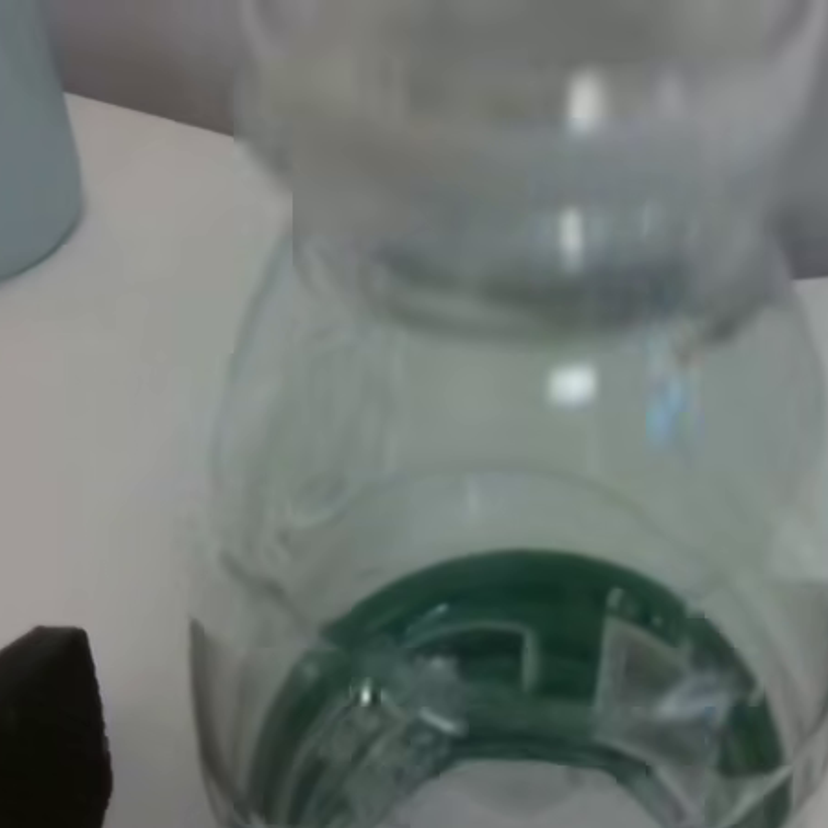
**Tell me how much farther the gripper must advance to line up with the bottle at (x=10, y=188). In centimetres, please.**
20.3 centimetres

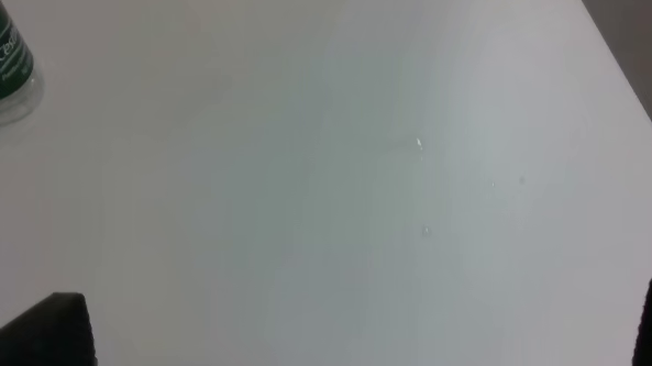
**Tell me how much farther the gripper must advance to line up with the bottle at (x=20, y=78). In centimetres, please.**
34.4 centimetres

